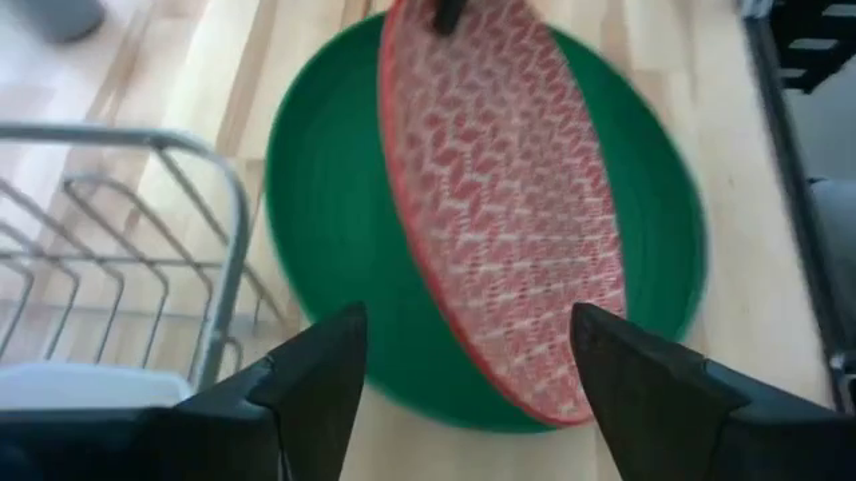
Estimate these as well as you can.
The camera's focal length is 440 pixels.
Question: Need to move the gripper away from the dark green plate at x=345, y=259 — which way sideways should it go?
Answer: Right

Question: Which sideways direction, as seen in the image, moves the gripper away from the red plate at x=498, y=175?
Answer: Left

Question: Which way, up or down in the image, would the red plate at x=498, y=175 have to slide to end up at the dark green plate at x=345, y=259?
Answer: Down

